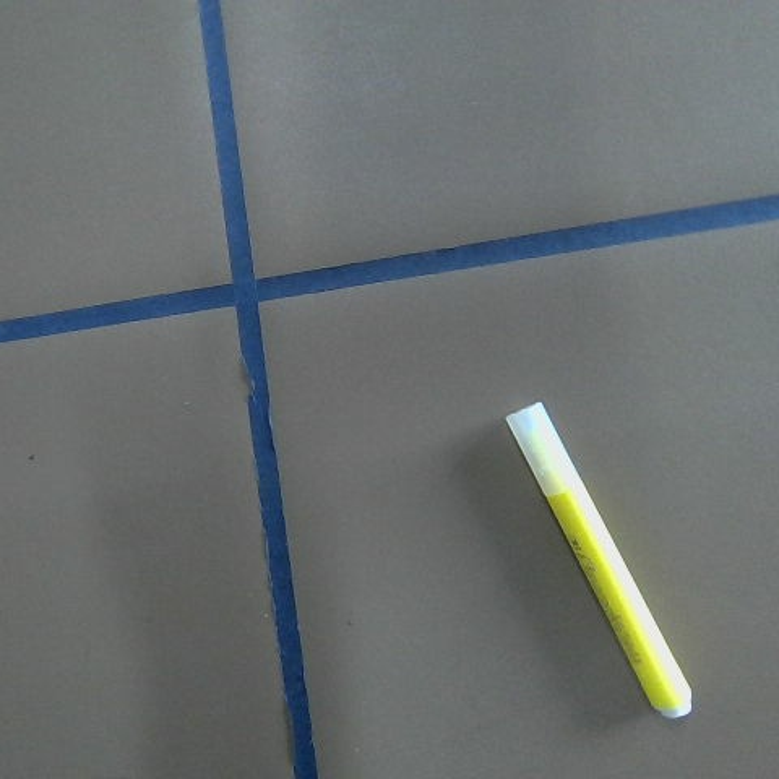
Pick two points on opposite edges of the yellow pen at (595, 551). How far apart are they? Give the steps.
Real size ≈ 13.4 cm
Edges: (521, 408), (681, 717)
Size in the image = √((681 - 521)² + (717 - 408)²) = 348 px
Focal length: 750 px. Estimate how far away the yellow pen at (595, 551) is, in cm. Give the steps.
Depth = focal length × real size / size in the image = 750 × 13.4 / 348 = 28.9 cm
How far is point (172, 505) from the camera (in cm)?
33.6
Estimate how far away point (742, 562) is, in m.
0.298
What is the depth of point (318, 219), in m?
0.329
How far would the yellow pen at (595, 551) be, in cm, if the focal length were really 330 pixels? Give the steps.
Depth = focal length × real size / size in the image = 330 × 13.4 / 348 = 12.7 cm
